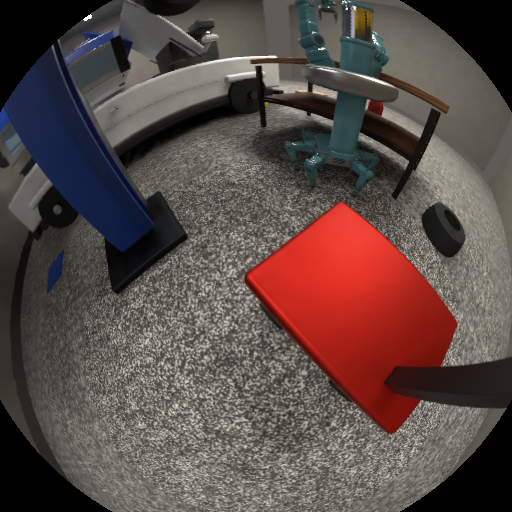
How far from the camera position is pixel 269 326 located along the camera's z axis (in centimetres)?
72.5

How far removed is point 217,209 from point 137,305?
75.8cm

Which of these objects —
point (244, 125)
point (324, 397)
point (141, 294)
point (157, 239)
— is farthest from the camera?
point (244, 125)

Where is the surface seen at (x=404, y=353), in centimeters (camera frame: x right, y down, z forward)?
(35.3, 23.2, 26.9)

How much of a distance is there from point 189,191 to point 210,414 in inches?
54.62

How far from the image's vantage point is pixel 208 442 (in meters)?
0.46

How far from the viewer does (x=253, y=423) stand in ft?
1.68

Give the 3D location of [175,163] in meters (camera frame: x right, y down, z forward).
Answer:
(-0.799, -0.918, 1.464)

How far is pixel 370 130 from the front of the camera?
0.87 metres

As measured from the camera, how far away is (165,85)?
3.674 feet

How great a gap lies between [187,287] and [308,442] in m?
0.96

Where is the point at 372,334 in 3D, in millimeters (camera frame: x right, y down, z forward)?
(260, 175, 308)

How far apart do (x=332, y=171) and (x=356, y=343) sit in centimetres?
128.9

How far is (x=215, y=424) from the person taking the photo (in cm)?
51.3

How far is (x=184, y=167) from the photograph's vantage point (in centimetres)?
139.5

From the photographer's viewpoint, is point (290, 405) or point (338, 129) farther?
point (338, 129)

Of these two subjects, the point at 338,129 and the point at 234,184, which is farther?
the point at 234,184

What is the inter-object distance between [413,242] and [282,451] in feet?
4.55

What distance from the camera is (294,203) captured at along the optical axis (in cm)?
104.6

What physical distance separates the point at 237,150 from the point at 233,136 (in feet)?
1.25

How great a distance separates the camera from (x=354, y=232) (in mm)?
436

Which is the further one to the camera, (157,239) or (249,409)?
(157,239)

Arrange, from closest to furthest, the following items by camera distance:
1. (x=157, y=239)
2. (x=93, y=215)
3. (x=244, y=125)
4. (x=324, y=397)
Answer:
(x=324, y=397) < (x=93, y=215) < (x=157, y=239) < (x=244, y=125)
